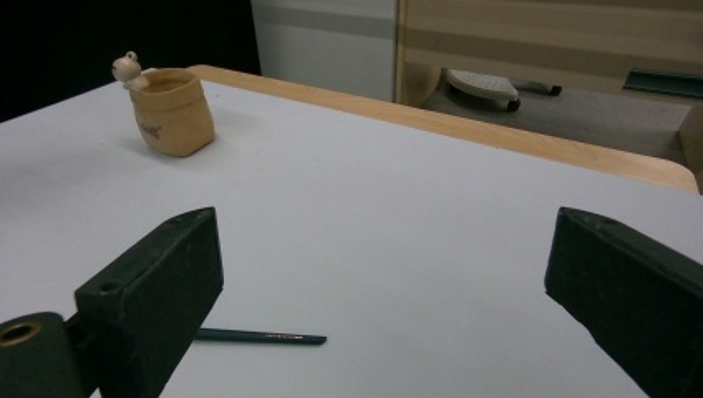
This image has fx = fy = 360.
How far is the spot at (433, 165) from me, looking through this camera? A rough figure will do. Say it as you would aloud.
Three hundred seventy-eight millimetres.
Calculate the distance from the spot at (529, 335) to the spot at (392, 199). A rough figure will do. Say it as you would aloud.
One hundred fifty-seven millimetres.
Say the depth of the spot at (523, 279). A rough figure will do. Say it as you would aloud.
Two hundred fifty-nine millimetres.
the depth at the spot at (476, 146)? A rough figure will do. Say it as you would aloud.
Four hundred six millimetres.
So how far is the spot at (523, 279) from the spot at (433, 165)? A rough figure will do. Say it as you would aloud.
One hundred fifty-six millimetres.
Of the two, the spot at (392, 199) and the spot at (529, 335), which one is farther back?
The spot at (392, 199).
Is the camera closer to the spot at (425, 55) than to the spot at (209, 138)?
No.
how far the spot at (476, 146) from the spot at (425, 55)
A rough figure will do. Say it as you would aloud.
One thousand one hundred sixty-five millimetres.
